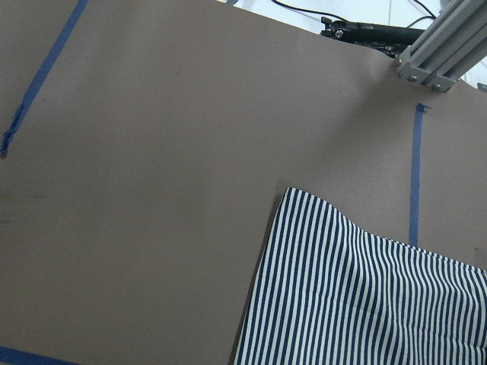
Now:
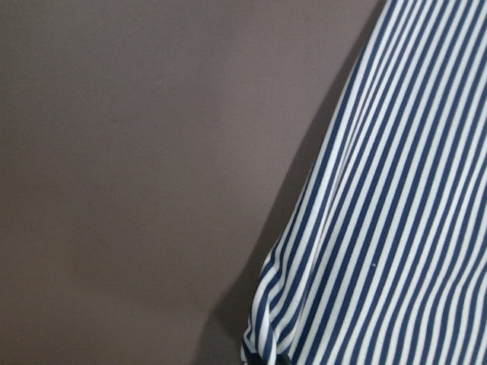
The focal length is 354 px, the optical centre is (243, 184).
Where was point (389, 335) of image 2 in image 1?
out of view
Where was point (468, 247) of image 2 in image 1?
out of view
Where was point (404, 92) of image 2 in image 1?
out of view
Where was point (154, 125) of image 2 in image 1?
out of view
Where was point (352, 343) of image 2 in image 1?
out of view
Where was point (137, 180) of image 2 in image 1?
out of view
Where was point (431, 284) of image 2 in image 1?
out of view
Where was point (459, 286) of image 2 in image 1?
out of view
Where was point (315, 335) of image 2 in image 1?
out of view
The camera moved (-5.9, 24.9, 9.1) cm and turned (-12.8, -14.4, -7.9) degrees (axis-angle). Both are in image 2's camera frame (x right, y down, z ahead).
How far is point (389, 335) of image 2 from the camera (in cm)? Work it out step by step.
In image 1: out of view, so can't triangulate
Estimated depth ≈ 18.7 cm
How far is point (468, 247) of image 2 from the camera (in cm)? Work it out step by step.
In image 1: out of view, so can't triangulate
Estimated depth ≈ 19.6 cm
